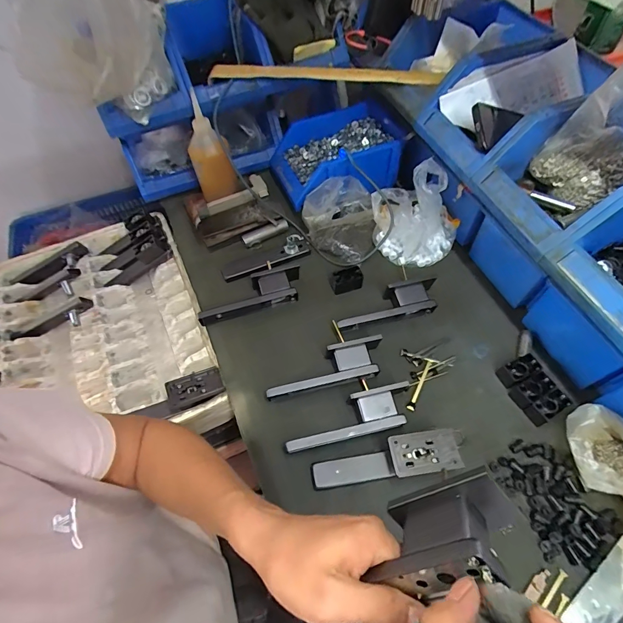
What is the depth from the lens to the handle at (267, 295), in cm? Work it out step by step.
Edges: (198, 315), (295, 288)
Physical size across the view ≈ 17.2 cm
Size in the image = sqrt((295 - 198)^2 + (315 - 288)^2) = 101 px
Focal length ≈ 370 px
Distance = focal length * physical size / size in the image = 370 * 17.2 / 101 = 63.0 cm
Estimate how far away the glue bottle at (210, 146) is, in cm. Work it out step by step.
Edges: (190, 88), (229, 196)
Physical size across the view ≈ 21.2 cm
Size in the image = sqrt((229 - 190)^2 + (196 - 88)^2) = 115 px
Distance = focal length * physical size / size in the image = 370 * 21.2 / 115 = 68.2 cm
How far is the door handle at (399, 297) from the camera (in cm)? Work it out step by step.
Edges: (334, 323), (435, 301)
Physical size across the view ≈ 17.3 cm
Size in the image = sqrt((435 - 334)^2 + (323 - 301)^2) = 103 px
Distance = focal length * physical size / size in the image = 370 * 17.3 / 103 = 62.1 cm
